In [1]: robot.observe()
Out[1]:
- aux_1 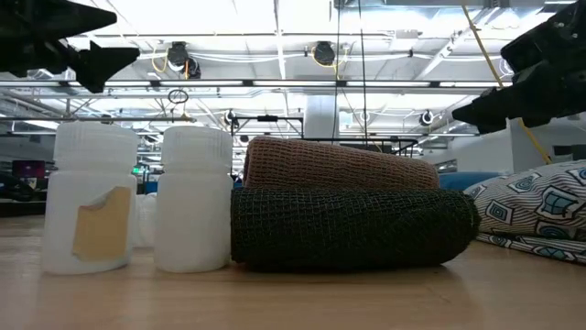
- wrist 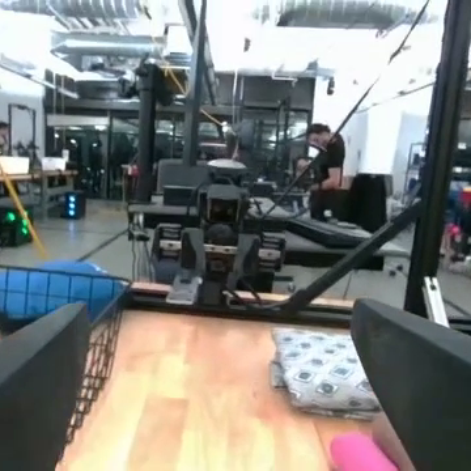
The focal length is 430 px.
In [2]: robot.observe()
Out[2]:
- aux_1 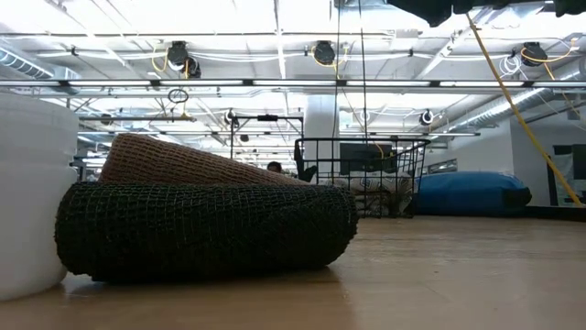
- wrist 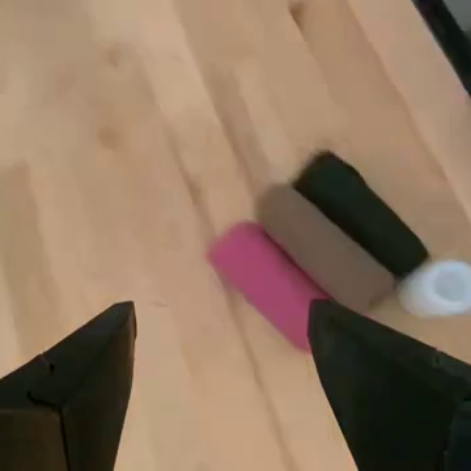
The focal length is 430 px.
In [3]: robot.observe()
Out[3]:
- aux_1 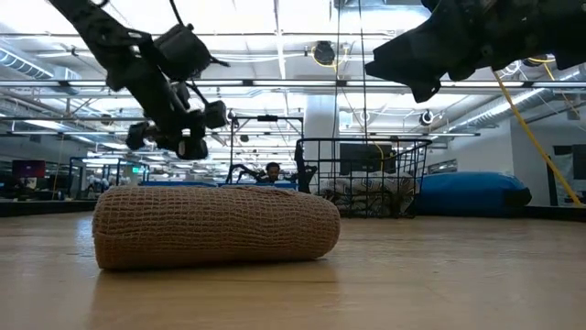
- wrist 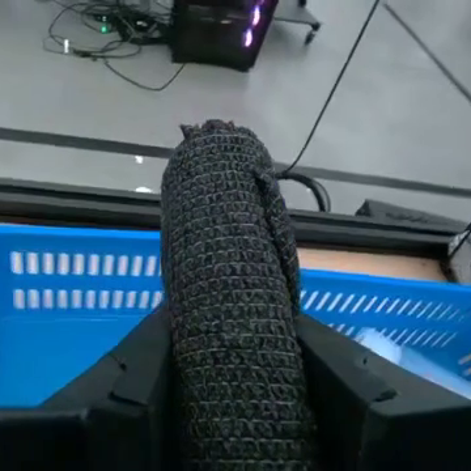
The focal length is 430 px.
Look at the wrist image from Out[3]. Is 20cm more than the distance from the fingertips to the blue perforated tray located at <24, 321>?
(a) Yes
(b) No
a
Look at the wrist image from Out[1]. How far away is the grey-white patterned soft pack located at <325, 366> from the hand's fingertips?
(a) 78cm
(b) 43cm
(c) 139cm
b
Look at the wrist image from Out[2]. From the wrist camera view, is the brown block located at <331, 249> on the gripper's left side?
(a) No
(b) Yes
a
